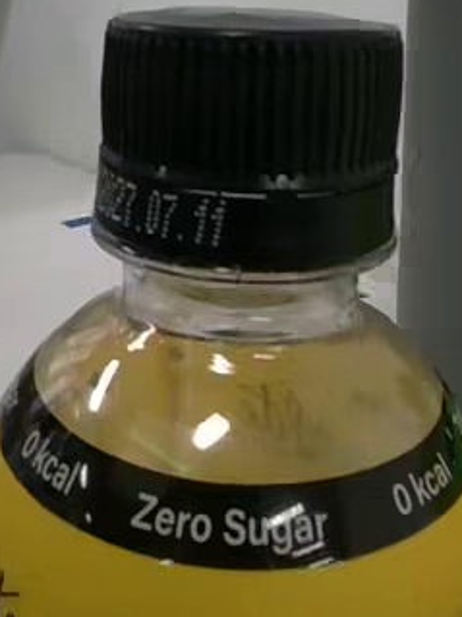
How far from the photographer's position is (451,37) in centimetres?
29.1

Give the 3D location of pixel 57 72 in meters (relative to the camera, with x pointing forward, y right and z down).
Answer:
(0.771, -0.181, -0.246)

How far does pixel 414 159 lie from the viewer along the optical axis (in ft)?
1.104

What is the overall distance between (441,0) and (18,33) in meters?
0.619

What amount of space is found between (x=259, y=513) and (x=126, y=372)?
0.024 metres

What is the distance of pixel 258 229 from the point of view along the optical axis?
0.082 metres

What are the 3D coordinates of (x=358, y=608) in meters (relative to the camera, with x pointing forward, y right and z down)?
(0.084, 0.014, 0.032)

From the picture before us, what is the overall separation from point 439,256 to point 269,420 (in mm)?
261

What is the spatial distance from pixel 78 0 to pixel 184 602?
0.731 metres

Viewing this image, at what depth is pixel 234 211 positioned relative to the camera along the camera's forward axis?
8.2 cm

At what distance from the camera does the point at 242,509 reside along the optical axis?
8.3 cm

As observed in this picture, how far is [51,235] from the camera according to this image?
0.615m

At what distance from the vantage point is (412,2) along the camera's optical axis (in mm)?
313

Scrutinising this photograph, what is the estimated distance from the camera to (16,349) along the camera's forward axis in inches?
17.30

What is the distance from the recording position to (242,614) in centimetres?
8.0

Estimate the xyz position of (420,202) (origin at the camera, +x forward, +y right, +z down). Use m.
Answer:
(0.337, 0.084, -0.047)

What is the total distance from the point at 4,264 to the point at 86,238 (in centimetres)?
7.6
